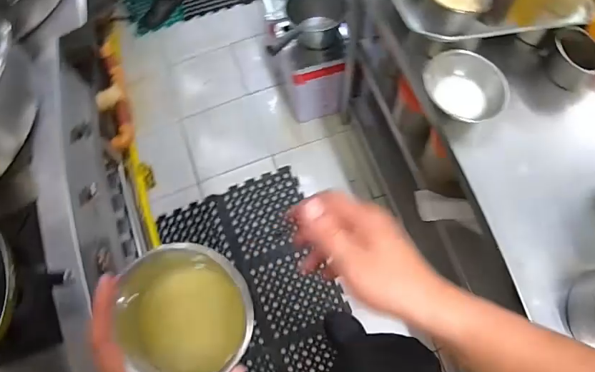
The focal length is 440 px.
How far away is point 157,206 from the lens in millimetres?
1676

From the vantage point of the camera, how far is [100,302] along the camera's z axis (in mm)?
312

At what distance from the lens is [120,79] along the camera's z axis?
68.90 inches

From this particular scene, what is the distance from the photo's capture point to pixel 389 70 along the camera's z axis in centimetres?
120.0

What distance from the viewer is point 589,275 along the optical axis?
679mm

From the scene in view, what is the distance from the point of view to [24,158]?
85.5cm

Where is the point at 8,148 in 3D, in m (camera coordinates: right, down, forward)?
(-0.649, -0.103, 0.831)

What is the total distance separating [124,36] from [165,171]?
28.55 inches

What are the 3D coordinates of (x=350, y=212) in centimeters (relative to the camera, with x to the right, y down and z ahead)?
(4.5, 2.3, 37.8)

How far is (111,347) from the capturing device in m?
0.317

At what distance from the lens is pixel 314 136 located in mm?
1679

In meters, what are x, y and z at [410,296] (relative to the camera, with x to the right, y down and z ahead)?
(0.095, 0.092, 0.351)

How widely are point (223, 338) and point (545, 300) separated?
575 mm

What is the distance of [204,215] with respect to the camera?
5.419ft
